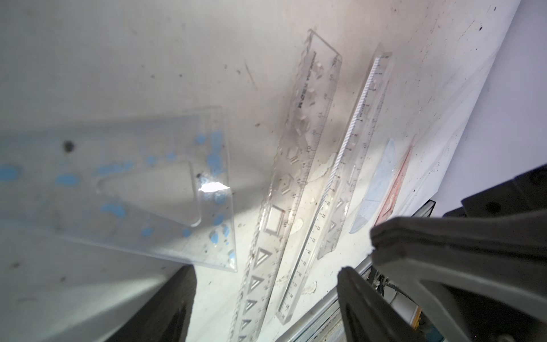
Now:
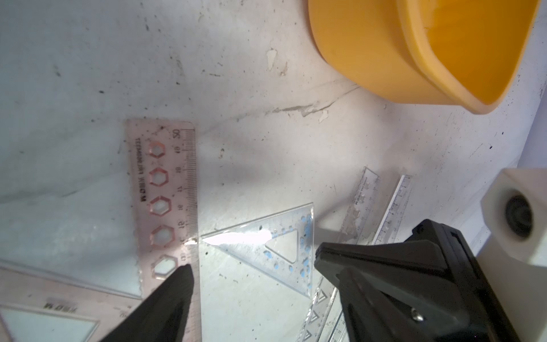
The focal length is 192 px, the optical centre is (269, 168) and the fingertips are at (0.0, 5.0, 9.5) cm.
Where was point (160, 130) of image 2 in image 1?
out of view
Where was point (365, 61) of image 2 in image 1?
out of view
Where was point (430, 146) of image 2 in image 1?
[418, 9]
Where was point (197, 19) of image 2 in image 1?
out of view
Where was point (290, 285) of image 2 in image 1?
[193, 257]
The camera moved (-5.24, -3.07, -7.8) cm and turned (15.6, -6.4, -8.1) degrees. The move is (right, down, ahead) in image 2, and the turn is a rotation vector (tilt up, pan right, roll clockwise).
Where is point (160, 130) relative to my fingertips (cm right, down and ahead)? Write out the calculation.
Same point in image 1: out of view, so can't triangulate
Estimated depth ≈ 9.6 cm
Right of the camera = (x - centre x) · depth / focal length = (160 - 269) · 9.6 / 192 = -5.4 cm
Down from the camera = (y - centre y) · depth / focal length = (130 - 168) · 9.6 / 192 = -1.9 cm
Offset = (right, down, depth) - fingertips = (-5.4, -1.9, 9.6) - (0.0, 5.0, 9.5) = (-5.4, -6.9, 0.1) cm
Between the fingers? no
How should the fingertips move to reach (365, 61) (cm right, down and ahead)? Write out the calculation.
Same point in image 1: out of view, so can't triangulate
Estimated depth ≈ 10.8 cm
Right of the camera ≈ 5.5 cm
Down from the camera ≈ -5.7 cm
Offset = (right, down, depth) - fingertips = (5.5, -5.7, 10.8) - (0.0, 5.0, 9.5) = (5.5, -10.7, 1.3) cm
Between the fingers? no
